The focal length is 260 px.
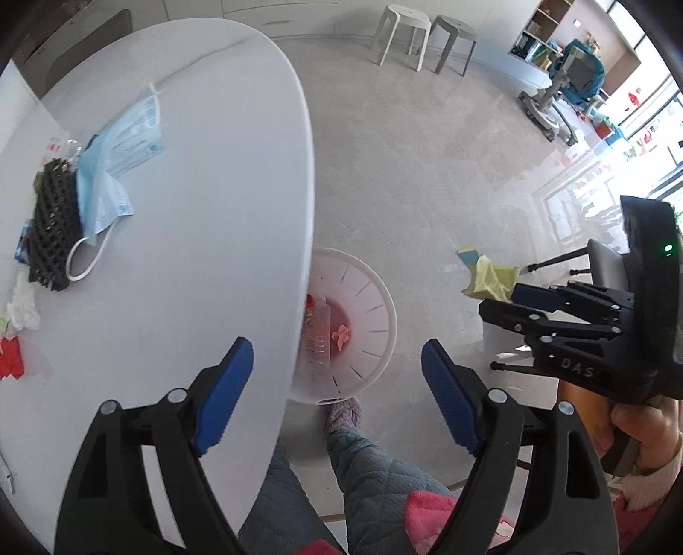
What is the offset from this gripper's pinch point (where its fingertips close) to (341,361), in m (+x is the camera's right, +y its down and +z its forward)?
(0.010, 0.131, 0.374)

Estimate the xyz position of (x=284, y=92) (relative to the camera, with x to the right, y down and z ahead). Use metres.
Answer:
(-0.057, -0.205, 0.231)

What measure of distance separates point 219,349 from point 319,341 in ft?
1.19

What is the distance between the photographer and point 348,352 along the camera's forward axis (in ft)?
1.70

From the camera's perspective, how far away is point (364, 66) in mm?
1282

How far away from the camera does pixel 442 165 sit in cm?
114.6

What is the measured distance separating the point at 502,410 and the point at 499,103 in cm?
226.8

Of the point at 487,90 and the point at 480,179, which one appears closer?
the point at 480,179

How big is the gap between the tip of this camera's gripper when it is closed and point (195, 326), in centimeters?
11.3

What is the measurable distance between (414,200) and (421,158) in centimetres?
26.2

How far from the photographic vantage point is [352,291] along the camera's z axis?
51.6 centimetres

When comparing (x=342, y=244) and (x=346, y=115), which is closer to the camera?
(x=342, y=244)

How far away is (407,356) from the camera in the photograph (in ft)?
3.04

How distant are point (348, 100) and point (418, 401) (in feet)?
4.87

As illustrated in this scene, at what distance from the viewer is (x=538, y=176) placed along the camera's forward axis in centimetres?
126.9

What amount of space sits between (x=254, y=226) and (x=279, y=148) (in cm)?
8.0

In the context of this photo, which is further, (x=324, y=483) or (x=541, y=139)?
(x=541, y=139)

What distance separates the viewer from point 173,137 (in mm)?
208

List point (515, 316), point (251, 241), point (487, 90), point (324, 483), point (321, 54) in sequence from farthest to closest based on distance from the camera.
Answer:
point (487, 90) → point (321, 54) → point (324, 483) → point (251, 241) → point (515, 316)

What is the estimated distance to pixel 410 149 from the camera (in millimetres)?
1141

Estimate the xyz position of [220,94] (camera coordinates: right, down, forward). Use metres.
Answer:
(-0.134, -0.212, 0.226)

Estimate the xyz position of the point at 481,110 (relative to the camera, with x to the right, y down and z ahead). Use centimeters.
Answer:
(99.7, -115.7, 132.3)

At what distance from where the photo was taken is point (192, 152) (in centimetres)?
20.5

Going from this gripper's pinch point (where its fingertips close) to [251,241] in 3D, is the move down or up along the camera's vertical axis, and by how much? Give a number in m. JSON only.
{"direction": "up", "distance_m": 0.063}

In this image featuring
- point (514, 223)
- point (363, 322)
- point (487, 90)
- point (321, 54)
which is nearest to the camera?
point (363, 322)

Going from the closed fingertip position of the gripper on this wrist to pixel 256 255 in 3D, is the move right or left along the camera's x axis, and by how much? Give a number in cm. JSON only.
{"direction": "left", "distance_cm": 5.9}

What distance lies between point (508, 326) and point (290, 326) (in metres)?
0.15
